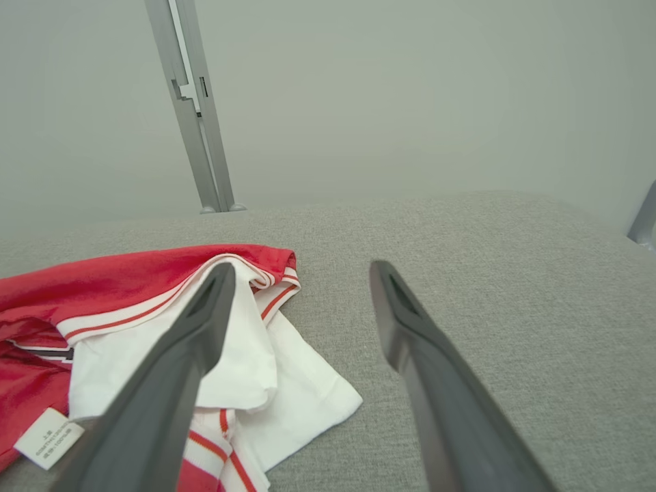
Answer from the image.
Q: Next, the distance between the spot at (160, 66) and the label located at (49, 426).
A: 604 mm
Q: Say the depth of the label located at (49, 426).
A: 175 mm
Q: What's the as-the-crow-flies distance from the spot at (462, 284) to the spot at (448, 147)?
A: 493 mm
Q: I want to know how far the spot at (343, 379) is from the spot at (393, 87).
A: 575 mm
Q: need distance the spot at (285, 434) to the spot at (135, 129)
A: 662 mm
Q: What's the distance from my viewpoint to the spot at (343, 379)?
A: 211 mm
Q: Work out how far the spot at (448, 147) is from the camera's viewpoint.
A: 706 mm
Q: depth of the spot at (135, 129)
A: 628 mm
